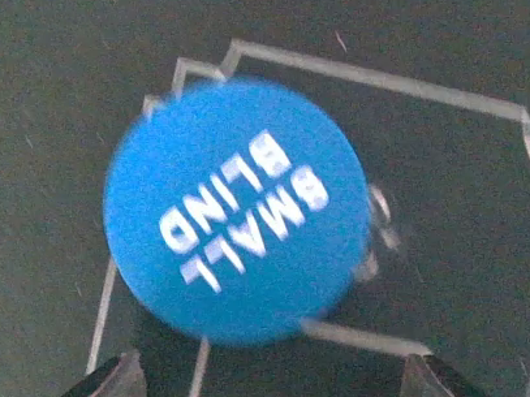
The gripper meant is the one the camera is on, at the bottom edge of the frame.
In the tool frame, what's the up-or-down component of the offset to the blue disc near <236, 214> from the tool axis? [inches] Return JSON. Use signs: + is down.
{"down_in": -1.1}

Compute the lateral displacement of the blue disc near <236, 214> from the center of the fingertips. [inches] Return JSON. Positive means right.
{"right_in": -0.3}

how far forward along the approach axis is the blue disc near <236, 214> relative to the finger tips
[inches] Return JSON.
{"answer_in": 0.5}

